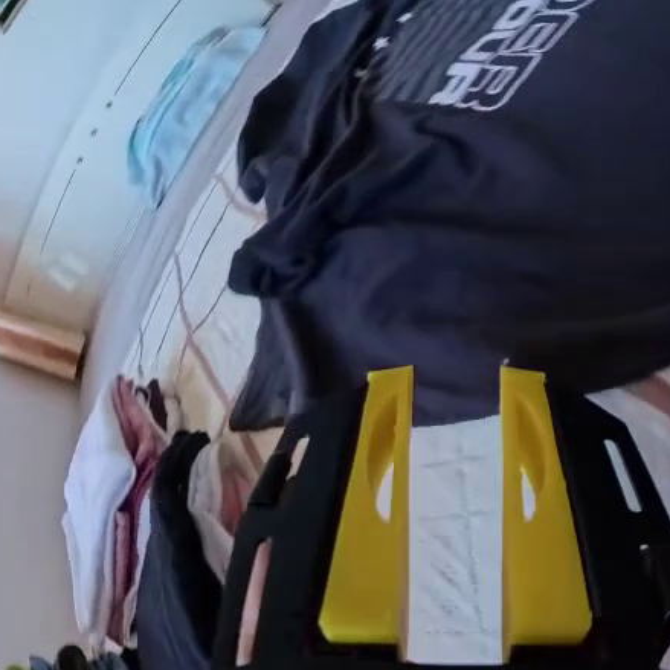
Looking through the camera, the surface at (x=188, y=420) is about 51 centimeters away.
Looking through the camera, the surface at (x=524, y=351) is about 18 centimeters away.
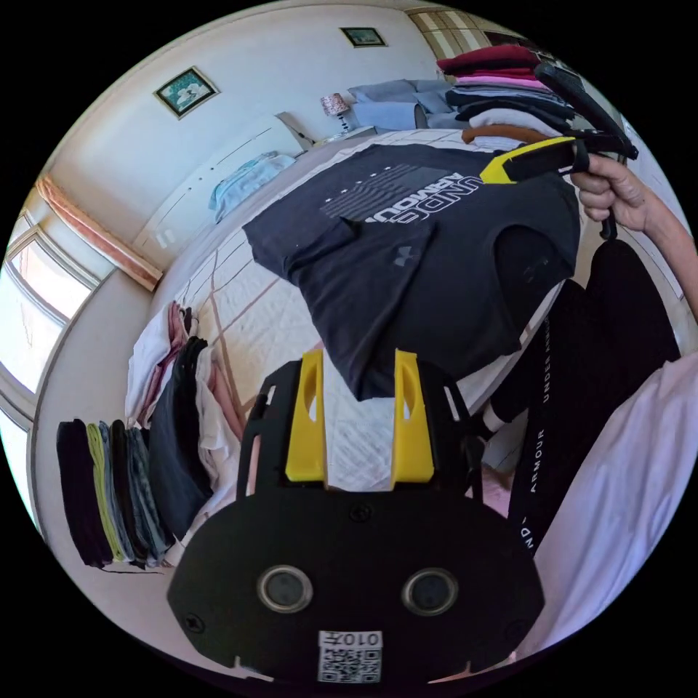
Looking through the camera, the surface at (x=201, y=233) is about 130 centimeters away.
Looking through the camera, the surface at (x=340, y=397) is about 21 centimeters away.
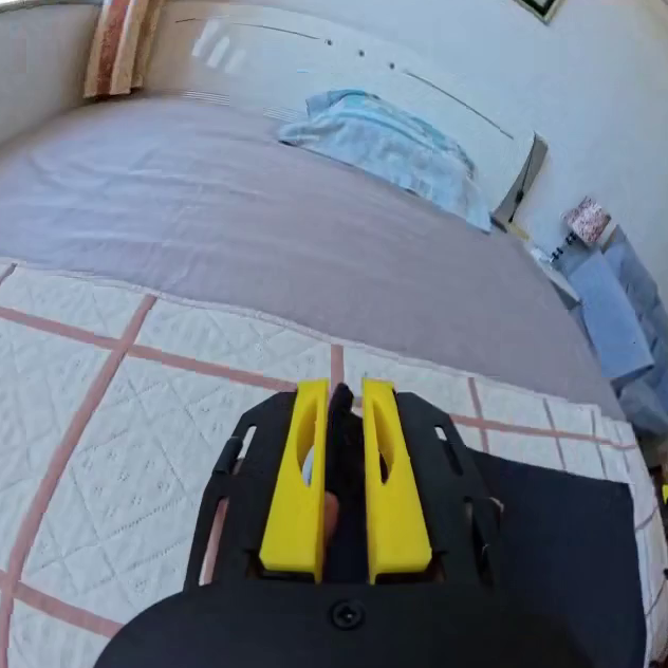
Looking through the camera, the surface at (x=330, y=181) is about 69 centimeters away.
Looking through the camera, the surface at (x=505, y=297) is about 64 centimeters away.
